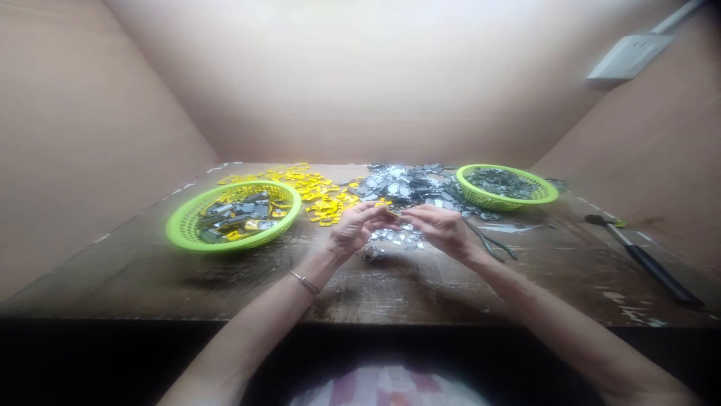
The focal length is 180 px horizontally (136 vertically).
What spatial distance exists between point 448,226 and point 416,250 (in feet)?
0.505

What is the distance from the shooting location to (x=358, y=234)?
0.264m

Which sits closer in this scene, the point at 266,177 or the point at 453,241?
the point at 453,241

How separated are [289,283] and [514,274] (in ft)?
0.935

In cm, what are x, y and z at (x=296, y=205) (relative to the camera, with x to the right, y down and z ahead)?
(-13.7, 1.2, 35.6)

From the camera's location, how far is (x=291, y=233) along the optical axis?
39.2 cm

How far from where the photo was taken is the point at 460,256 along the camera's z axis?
0.774 ft

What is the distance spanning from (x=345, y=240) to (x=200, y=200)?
0.354 metres

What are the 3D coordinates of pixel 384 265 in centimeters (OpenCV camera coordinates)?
(3.7, 15.7, 33.0)

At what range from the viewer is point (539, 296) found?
8.13 inches

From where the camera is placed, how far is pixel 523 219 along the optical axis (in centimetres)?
44.5

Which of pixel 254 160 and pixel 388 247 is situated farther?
pixel 254 160

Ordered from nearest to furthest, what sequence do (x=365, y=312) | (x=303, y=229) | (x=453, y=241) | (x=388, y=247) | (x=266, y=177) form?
(x=453, y=241)
(x=365, y=312)
(x=388, y=247)
(x=303, y=229)
(x=266, y=177)

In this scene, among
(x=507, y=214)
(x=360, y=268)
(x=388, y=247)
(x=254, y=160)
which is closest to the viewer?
(x=360, y=268)

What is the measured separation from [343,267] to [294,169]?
0.494 metres

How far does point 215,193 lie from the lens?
0.398m

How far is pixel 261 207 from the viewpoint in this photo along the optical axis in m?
0.370

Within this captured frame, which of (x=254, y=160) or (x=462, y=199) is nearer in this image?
(x=462, y=199)

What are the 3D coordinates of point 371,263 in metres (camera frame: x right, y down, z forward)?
(0.013, 0.154, 0.332)

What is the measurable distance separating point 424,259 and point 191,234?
17.38 inches

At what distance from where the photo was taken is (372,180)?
20.59 inches

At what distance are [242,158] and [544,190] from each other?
3.132 feet

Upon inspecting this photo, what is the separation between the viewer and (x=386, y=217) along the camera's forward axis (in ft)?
1.028
